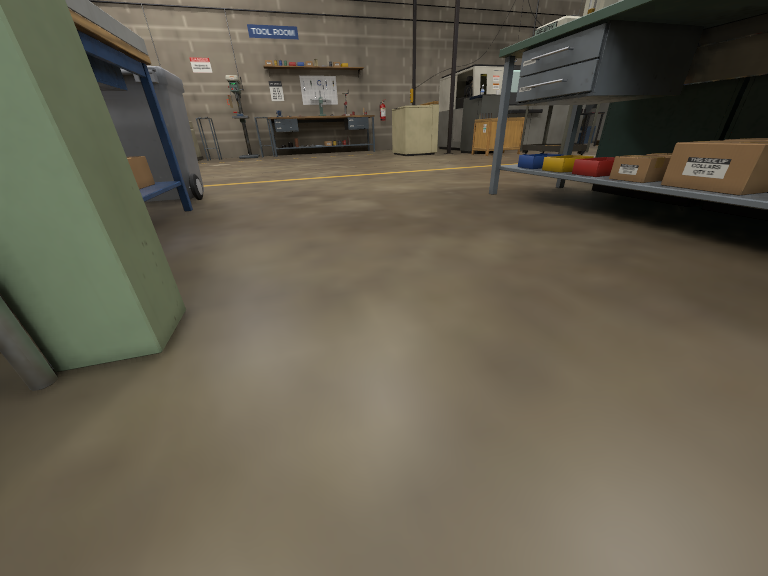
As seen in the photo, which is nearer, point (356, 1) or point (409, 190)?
point (409, 190)

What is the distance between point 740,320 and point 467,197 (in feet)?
5.31

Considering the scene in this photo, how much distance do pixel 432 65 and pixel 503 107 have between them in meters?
7.92

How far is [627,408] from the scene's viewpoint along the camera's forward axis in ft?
1.65

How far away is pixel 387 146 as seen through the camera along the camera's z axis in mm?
8721

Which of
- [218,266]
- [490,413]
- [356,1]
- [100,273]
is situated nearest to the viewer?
[490,413]

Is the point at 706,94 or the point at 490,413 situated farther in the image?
the point at 706,94

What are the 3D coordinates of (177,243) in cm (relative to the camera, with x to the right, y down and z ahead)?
(-96.7, -20.8, 140.3)

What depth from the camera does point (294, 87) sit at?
7490 mm

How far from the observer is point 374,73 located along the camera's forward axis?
7.85 metres

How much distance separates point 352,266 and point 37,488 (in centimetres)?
84.4

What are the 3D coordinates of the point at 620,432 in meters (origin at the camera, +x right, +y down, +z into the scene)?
(0.367, 0.224, 0.465)

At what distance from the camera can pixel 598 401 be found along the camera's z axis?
51.9cm

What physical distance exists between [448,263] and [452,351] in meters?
0.50

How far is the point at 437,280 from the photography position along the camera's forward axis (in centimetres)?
96.2

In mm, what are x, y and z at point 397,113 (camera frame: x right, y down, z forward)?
(277, -3577, 6143)

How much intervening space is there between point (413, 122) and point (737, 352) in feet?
20.47

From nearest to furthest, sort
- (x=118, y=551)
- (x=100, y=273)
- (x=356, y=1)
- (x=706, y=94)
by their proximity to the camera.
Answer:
(x=118, y=551) < (x=100, y=273) < (x=706, y=94) < (x=356, y=1)

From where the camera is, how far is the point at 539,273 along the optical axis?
983 millimetres

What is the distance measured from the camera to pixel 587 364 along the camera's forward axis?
0.60 meters

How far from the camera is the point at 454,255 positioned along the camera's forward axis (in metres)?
1.15

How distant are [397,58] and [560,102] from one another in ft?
26.00

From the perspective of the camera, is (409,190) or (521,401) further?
(409,190)
